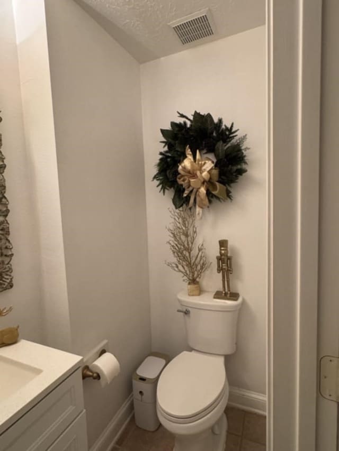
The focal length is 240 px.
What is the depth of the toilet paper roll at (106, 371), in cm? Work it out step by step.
Endpoints: (92, 370), (114, 355)
Actual size ~ 13.1 cm
Size in the image = sqrt((114 - 92)**2 + (370 - 355)**2) = 27 px
Distance = focal length * actual size / size in the image = 240 * 13.1 / 27 = 116.4 cm
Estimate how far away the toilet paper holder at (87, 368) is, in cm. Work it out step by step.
Endpoints: (103, 348), (96, 380)
Actual size ~ 15.8 cm
Size in the image = sqrt((103 - 96)**2 + (380 - 348)**2) = 33 px
Distance = focal length * actual size / size in the image = 240 * 15.8 / 33 = 114.9 cm
